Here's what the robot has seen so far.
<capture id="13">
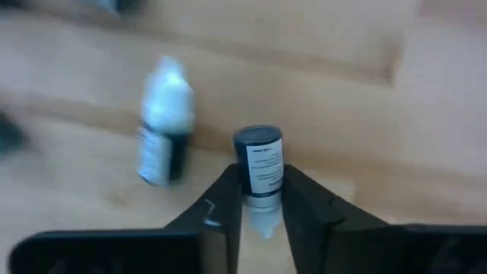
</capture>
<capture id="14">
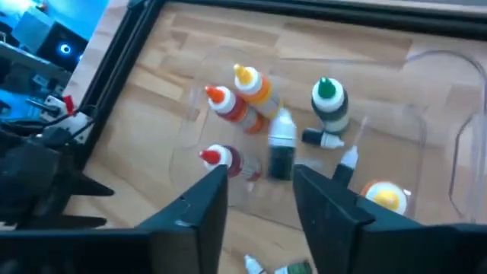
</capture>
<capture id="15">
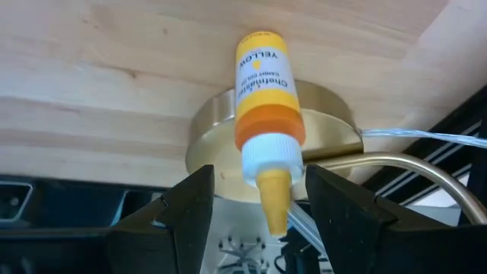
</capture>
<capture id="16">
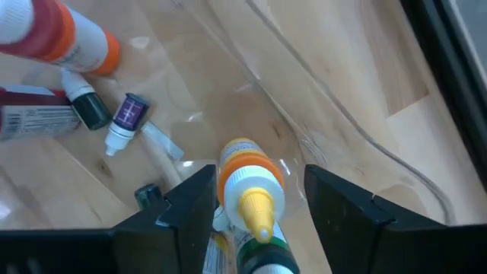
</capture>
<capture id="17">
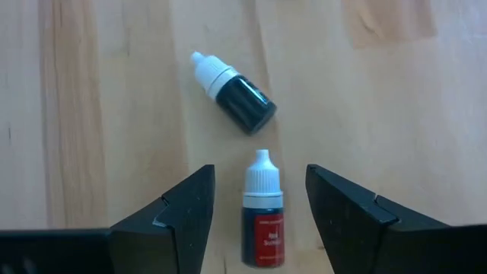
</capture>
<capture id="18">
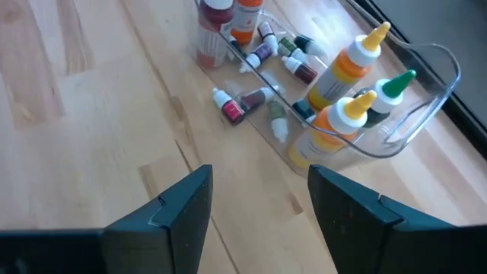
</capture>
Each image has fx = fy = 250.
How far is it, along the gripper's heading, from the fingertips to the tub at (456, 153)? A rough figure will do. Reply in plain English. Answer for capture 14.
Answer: 0.14 meters.
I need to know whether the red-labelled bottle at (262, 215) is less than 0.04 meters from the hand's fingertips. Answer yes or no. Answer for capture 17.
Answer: Yes.
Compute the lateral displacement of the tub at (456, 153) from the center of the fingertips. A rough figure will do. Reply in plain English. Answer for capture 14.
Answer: 0.21 meters to the right, more or less.
